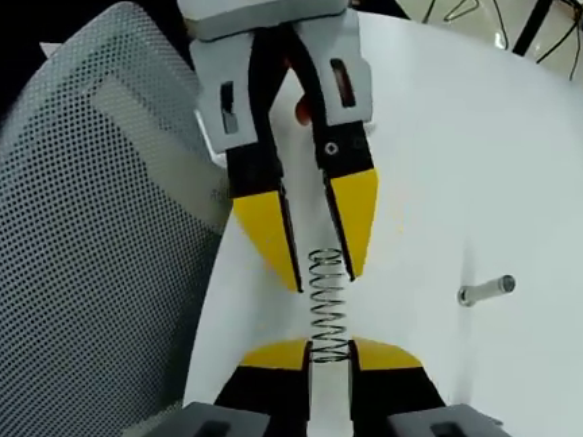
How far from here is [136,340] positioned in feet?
0.599

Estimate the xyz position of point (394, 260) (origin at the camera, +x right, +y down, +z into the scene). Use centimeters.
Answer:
(7.6, 3.2, 20.1)

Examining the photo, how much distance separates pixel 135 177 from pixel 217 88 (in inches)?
4.02

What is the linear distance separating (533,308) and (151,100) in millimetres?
346

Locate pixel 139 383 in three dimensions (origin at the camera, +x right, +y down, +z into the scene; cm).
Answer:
(-12.7, 13.3, 18.0)

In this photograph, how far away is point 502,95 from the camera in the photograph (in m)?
0.260

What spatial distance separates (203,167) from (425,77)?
0.858 feet

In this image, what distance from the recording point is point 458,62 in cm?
28.6

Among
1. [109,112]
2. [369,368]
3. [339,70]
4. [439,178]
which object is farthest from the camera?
[439,178]

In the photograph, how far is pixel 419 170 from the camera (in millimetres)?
229

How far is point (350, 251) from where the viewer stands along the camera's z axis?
12.3 centimetres

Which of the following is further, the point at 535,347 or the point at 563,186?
the point at 563,186

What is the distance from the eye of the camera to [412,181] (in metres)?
0.225

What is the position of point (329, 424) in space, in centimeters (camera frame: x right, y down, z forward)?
(2.3, 14.3, 15.9)

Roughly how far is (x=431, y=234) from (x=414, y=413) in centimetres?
17.8

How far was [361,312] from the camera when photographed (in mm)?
189

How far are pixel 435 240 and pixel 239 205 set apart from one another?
0.156 metres

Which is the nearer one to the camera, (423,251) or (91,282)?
(91,282)

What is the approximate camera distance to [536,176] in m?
0.214

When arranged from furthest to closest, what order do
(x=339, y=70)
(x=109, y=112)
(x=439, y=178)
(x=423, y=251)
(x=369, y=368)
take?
(x=439, y=178)
(x=423, y=251)
(x=109, y=112)
(x=339, y=70)
(x=369, y=368)

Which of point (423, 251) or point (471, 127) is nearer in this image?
point (423, 251)

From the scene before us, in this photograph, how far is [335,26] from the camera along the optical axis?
0.371ft

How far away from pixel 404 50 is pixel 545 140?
21.2cm
